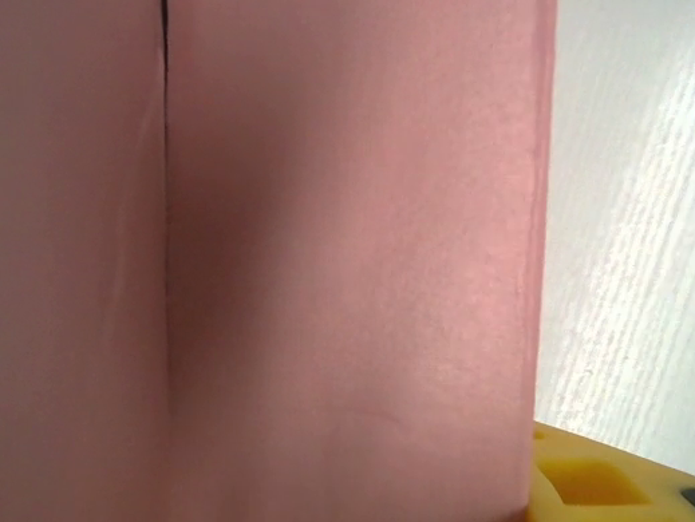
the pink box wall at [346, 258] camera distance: 2.4 inches
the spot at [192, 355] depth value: 2.5 inches
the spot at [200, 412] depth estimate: 2.5 inches
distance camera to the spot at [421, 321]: 2.5 inches
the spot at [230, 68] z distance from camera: 2.4 inches
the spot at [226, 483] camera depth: 2.4 inches
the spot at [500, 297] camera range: 2.5 inches
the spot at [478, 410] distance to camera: 2.5 inches
